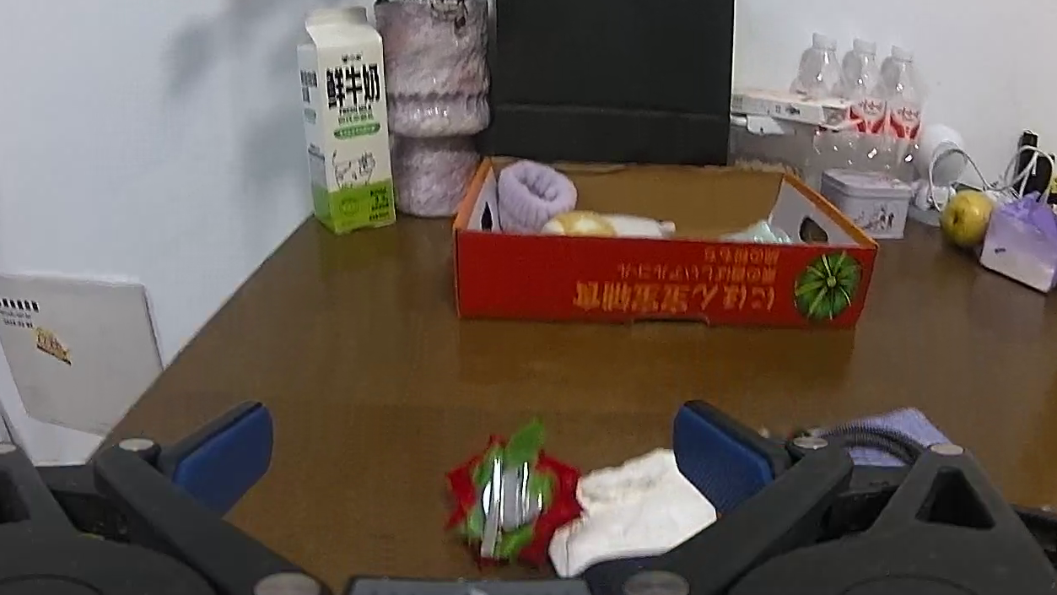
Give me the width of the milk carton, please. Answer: 8.7 centimetres
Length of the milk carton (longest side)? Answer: 23.7 centimetres
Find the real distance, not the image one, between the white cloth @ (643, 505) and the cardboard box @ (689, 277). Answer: 21.3 centimetres
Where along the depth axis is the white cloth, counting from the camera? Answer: 27.3 centimetres
